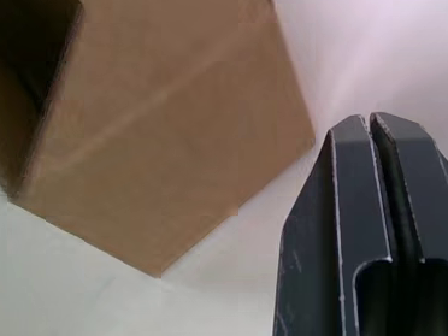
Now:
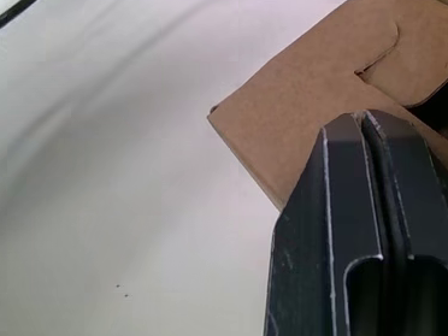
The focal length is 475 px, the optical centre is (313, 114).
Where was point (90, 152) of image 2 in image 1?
out of view
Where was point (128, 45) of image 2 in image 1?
out of view
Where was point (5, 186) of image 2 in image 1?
out of view
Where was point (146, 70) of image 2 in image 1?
out of view
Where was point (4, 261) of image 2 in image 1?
out of view
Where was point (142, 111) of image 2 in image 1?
out of view
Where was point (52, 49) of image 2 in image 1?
out of view
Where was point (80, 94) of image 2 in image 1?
out of view
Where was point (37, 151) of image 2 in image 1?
out of view
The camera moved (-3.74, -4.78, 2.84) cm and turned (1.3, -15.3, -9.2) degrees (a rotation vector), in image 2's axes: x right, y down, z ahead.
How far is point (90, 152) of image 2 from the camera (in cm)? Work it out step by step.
Same point in image 1: out of view, so can't triangulate
Estimated depth: about 23.9 cm
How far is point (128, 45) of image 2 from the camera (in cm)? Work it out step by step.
Same point in image 1: out of view, so can't triangulate
Estimated depth: about 28.3 cm
